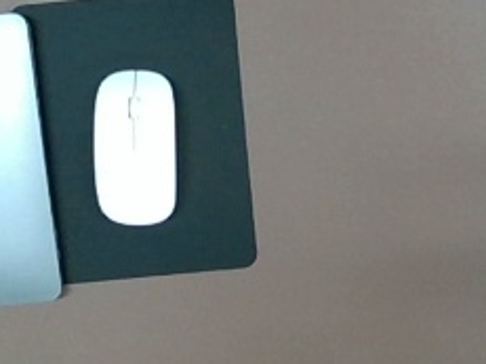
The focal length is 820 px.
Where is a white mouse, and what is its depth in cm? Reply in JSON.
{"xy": [133, 108], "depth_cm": 58.5}
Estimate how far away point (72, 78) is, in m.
0.59
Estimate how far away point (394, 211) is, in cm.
61.9
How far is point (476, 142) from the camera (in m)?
0.62
